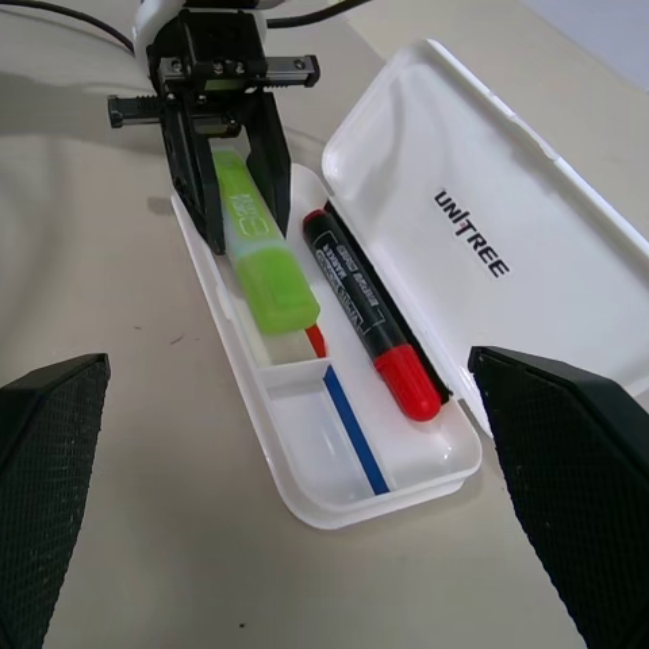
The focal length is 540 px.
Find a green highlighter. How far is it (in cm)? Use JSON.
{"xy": [279, 298], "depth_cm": 23.0}
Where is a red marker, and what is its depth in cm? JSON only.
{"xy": [399, 368], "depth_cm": 23.8}
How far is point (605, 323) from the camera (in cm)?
19.8
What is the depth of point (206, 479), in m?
0.20
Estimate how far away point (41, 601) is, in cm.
6.9
